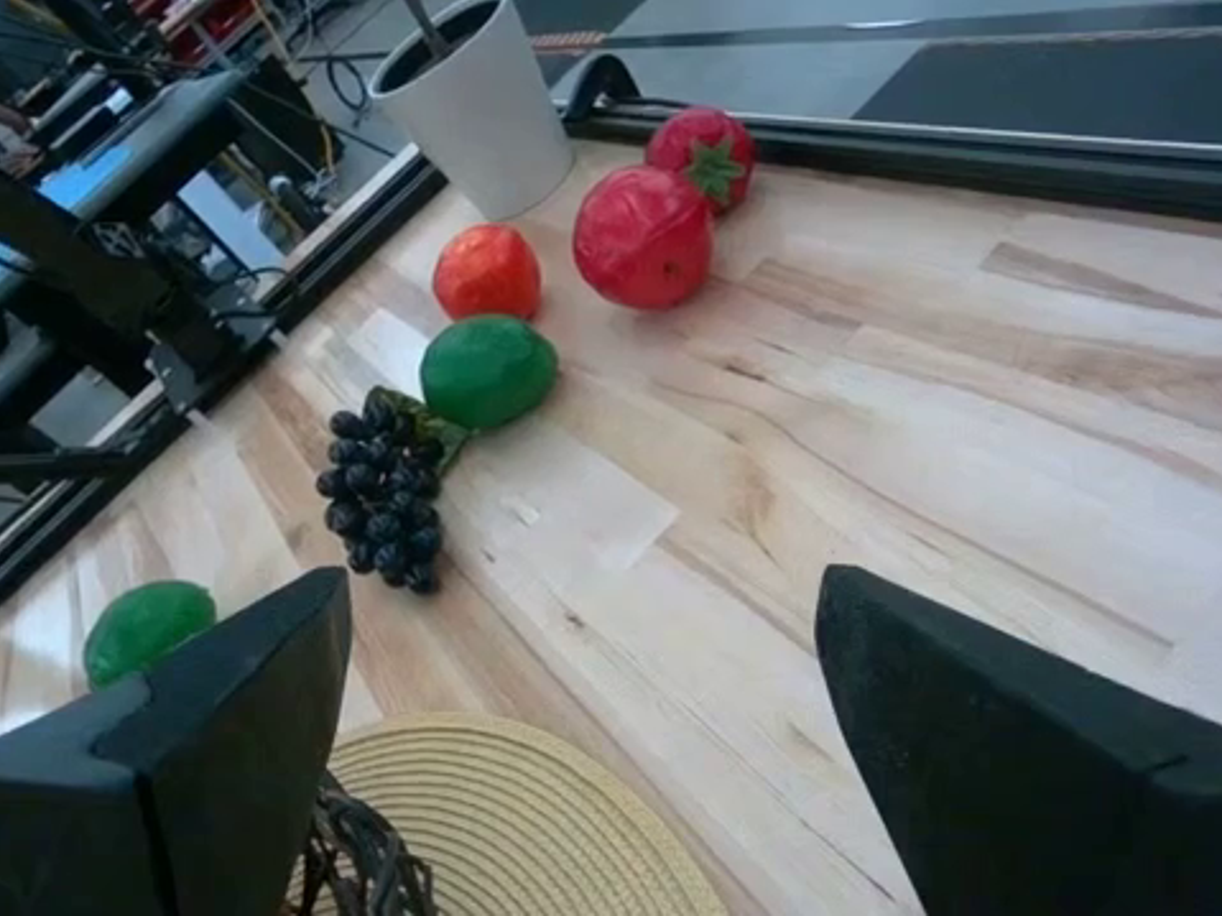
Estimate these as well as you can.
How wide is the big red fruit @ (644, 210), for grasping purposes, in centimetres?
7.6 centimetres
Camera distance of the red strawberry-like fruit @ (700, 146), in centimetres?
49.6 centimetres
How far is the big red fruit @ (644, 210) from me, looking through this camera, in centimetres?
45.9 centimetres
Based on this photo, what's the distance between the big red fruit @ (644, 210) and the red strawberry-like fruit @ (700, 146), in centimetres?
7.4 centimetres
